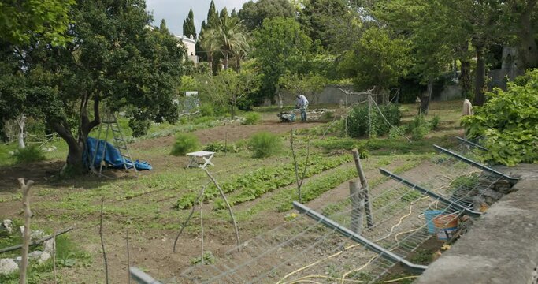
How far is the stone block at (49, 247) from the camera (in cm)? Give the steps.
Edge pixels: (51, 238), (51, 254)
Real size ≈ 22.0 cm
Apparent size = 254 − 238 = 16 px
Focal length ≈ 540 px
Distance = focal length × real size / apparent size = 540 × 22.0 / 16 = 742.5 cm
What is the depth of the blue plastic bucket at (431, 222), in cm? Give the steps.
Edge pixels: (433, 209), (433, 233)
Real size ≈ 29.2 cm
Apparent size = 233 − 209 = 24 px
Distance = focal length × real size / apparent size = 540 × 29.2 / 24 = 657.0 cm
